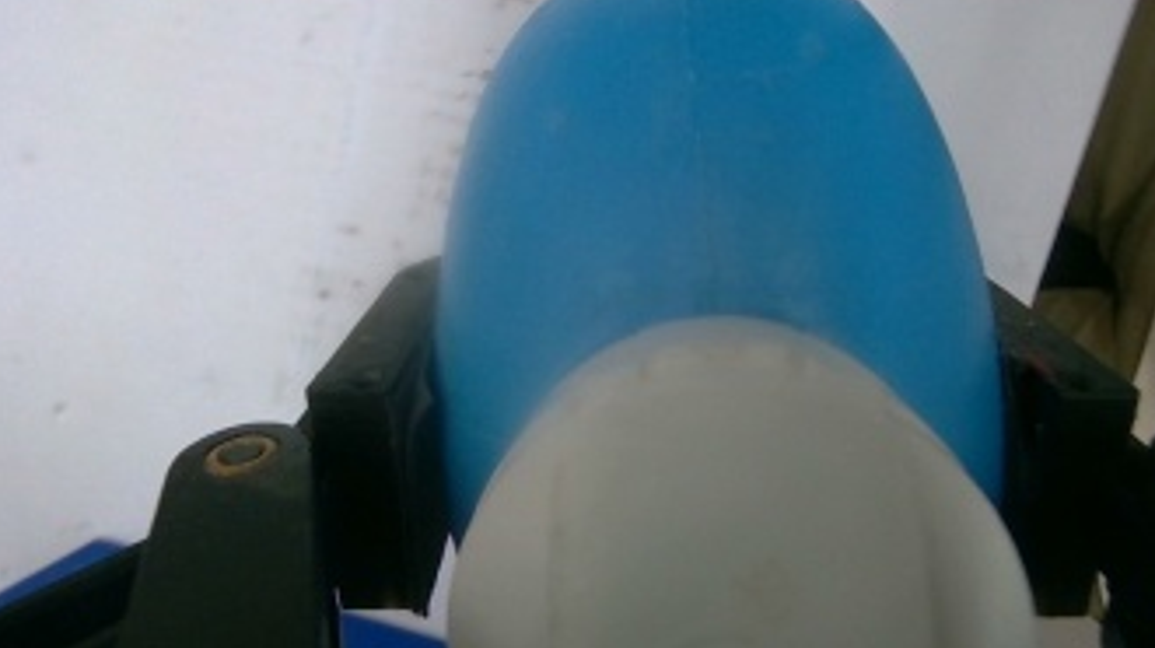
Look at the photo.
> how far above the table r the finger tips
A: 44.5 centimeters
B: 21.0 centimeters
B
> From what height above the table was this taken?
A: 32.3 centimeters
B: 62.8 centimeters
A
